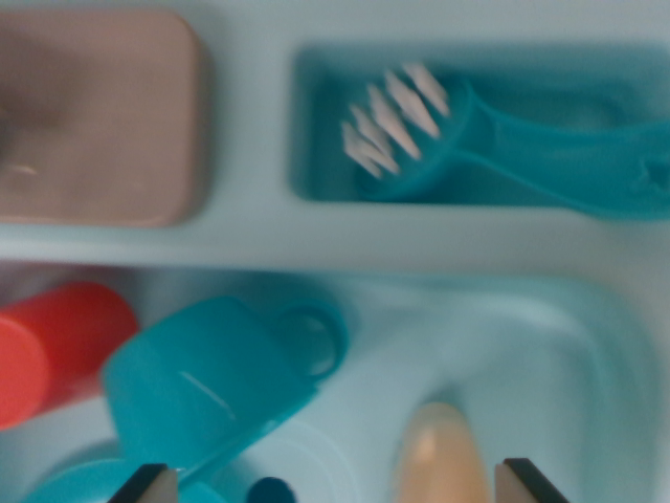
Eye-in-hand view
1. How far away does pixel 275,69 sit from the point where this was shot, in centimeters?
15.5 centimeters.
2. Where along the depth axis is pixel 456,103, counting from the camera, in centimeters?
16.3 centimeters.
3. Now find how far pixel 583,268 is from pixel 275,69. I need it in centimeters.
8.8 centimeters.
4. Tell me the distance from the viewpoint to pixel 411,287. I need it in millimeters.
215 millimeters.
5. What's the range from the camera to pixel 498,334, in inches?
8.4 inches.
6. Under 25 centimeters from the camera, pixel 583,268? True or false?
True.
